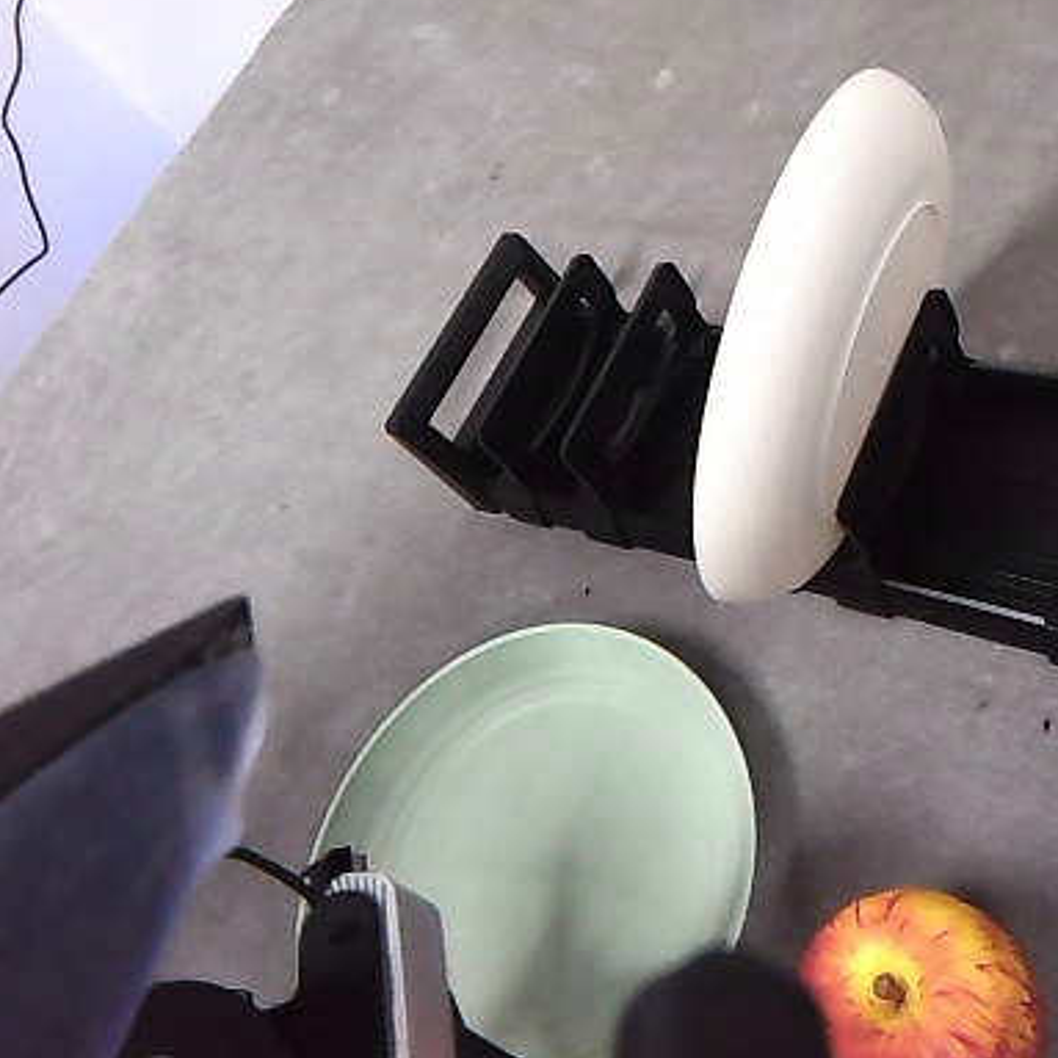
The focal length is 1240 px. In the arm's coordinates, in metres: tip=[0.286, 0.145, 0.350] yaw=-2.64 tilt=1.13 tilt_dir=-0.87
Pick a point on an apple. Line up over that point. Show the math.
Apple: at (918, 976)
Going straight down, the gripper lands: below the image
Offset right in the image ~ -0.040 m
Offset up in the image ~ 0.043 m
Image right, in the arm's axes = (cos(yaw), sin(yaw)) = (cos(-2.64), sin(-2.64)) = (-0.877, -0.481)
Image up, in the arm's axes = (-sin(yaw), cos(yaw)) = (0.481, -0.877)
Move = offset right * image right + offset up * image up = -0.040 * (-0.877, -0.481) + 0.043 * (0.481, -0.877) = (0.056, -0.018) m
Goal = tip + move = (0.286, 0.145) + (0.056, -0.018) = (0.342, 0.127) m
Length of the move = sqrt(0.056**2 + (-0.018)**2) = 0.059 m
Lined up already (within 0.02 m)? 0.059 >= 0.02, so no
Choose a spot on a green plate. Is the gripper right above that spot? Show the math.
Green plate: at (556, 785)
Going straight down, the gripper lands: below the image
Offset right in the image ~ -0.198 m
Offset up in the image ~ 0.149 m
Image right, in the arm's axes = (cos(yaw), sin(yaw)) = (cos(-2.64), sin(-2.64)) = (-0.877, -0.481)
Image up, in the arm's axes = (-sin(yaw), cos(yaw)) = (0.481, -0.877)
Move = offset right * image right + offset up * image up = -0.198 * (-0.877, -0.481) + 0.149 * (0.481, -0.877) = (0.245, -0.035) m
Goal = tip + move = (0.286, 0.145) + (0.245, -0.035) = (0.531, 0.110) m
Length of the move = sqrt(0.245**2 + (-0.035)**2) = 0.247 m
Lined up (within 0.02 m)? 0.247 >= 0.02, so no
